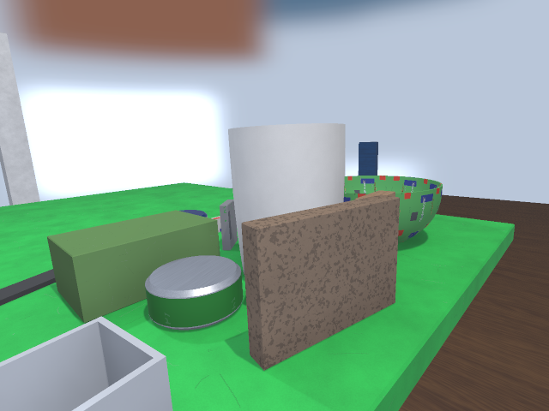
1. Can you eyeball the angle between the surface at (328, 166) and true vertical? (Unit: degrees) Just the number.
1
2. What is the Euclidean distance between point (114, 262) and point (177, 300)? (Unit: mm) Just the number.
81
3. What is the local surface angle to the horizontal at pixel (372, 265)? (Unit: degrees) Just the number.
90
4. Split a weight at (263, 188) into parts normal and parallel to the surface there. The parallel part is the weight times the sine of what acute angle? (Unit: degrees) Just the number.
89
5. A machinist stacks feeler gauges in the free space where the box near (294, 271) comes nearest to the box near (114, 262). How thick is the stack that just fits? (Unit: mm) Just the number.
140
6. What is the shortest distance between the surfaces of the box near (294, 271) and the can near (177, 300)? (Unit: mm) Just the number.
48
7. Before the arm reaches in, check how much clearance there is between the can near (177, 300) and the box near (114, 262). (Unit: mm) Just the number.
8
